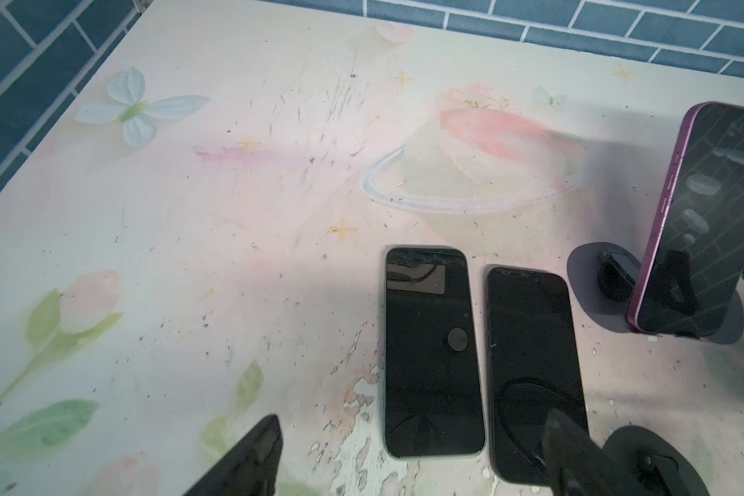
gripper aperture needed for the dark phone at (435, 425)?
A. 0.071 meters
B. 0.156 meters
C. 0.032 meters
D. 0.343 meters
A
How far apart are the purple-edged phone at (729, 147) and the dark phone at (435, 425) in real space, point to point?
A. 0.364 meters
B. 0.260 meters
B
What's the distance from my viewpoint to the purple-edged phone at (729, 147)?
A. 0.057 meters
B. 0.106 meters
C. 0.196 meters
C
